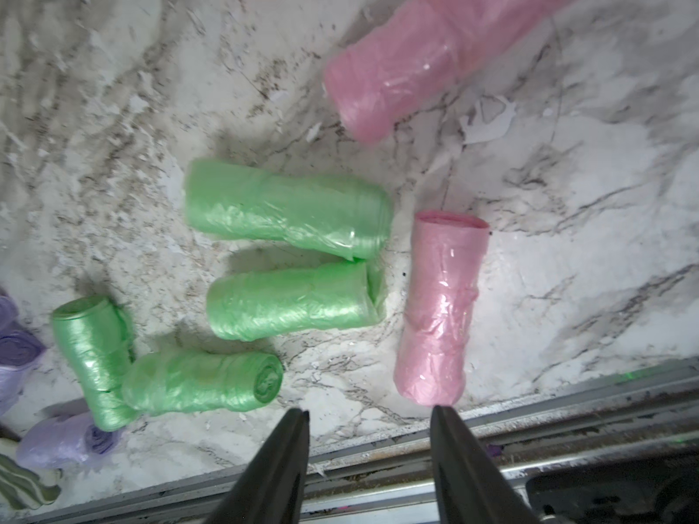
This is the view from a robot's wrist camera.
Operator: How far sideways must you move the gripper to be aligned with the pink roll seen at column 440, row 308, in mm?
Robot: 38 millimetres to the right, more or less.
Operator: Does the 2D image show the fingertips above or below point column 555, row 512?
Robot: The fingertips appear above point column 555, row 512 in the 2D image.
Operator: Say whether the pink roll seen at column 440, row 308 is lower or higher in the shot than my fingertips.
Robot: The pink roll seen at column 440, row 308 is higher in the shot.
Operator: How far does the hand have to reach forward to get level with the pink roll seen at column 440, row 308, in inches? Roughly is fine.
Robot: Estimated 2 inches.
